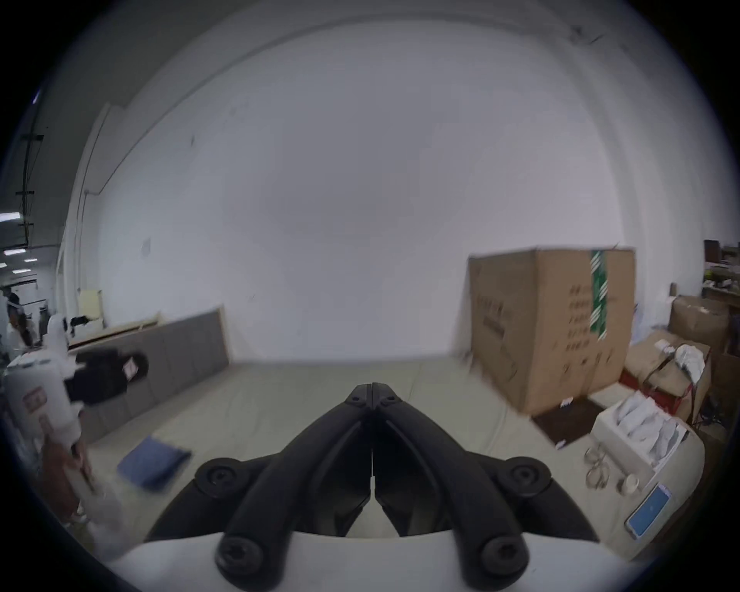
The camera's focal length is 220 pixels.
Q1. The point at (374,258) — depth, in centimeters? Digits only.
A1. 112.2

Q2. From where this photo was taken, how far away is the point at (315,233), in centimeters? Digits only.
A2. 114.2

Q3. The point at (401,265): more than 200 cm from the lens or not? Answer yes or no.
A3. no

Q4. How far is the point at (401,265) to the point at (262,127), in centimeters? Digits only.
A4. 134.6

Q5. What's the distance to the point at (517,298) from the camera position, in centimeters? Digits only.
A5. 58.6

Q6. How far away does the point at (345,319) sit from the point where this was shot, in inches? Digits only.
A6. 46.4

